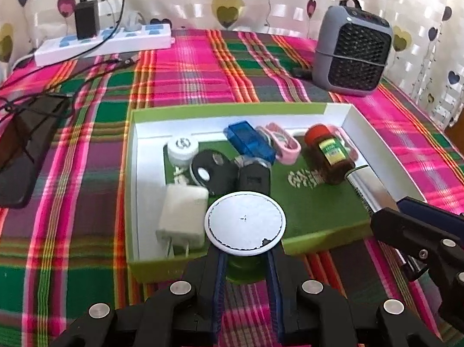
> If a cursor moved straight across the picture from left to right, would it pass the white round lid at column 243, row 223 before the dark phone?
No.
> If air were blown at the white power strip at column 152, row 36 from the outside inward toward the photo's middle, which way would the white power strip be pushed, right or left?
Right.
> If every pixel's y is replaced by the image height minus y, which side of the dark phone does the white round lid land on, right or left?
Right.
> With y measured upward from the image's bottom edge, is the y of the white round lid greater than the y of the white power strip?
No.
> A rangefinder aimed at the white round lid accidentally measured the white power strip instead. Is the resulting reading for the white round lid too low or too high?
Too high.
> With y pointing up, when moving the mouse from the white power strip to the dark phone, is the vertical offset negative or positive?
Negative.
